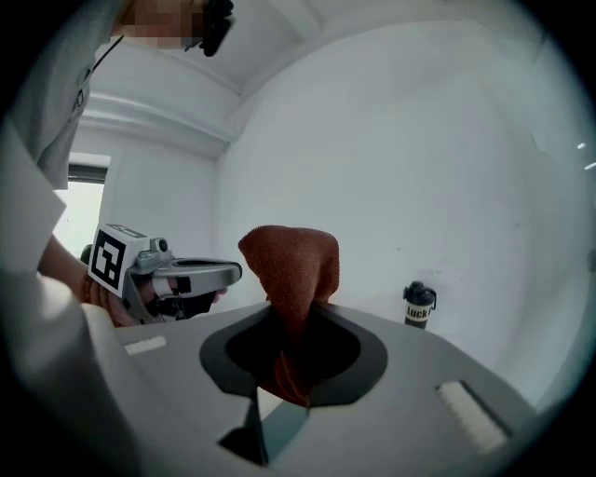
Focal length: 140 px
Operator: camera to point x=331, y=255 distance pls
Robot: About 11.2 centimeters.
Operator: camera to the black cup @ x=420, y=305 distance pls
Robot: About 30.3 centimeters.
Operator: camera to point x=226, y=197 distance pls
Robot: About 110.1 centimeters.
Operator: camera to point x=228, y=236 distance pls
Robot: About 106.6 centimeters.
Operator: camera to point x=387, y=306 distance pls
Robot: About 43.3 centimeters.
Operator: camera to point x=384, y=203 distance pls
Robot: About 45.1 centimeters.
